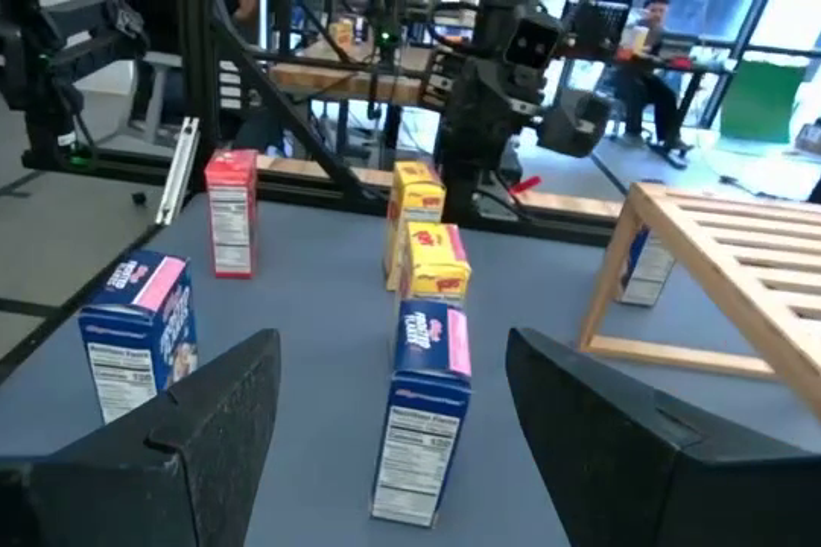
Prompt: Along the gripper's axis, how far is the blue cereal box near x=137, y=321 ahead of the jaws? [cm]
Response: 15.0 centimeters

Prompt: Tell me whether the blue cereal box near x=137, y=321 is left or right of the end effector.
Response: Left

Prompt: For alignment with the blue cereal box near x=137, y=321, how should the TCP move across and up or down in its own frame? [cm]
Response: Left: 13.3 centimeters, down: 6.7 centimeters

